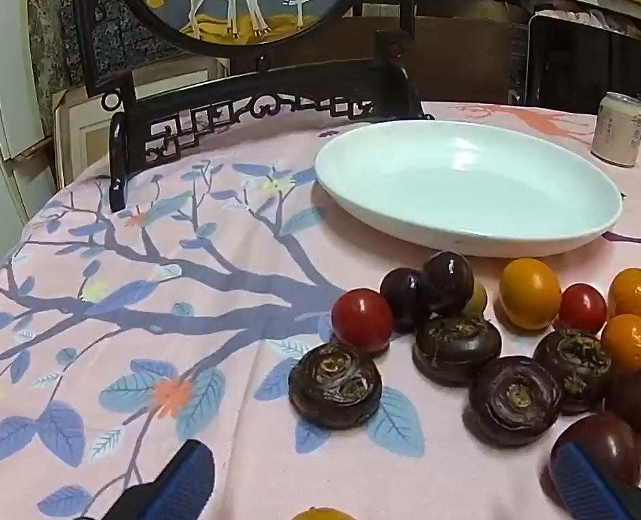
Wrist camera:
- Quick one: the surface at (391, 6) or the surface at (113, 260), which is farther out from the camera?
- the surface at (391, 6)
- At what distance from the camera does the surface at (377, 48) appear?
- About 19.9 in.
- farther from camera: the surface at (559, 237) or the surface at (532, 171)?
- The more distant is the surface at (532, 171).
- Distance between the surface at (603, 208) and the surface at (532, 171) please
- That's roughly 4.0 in.
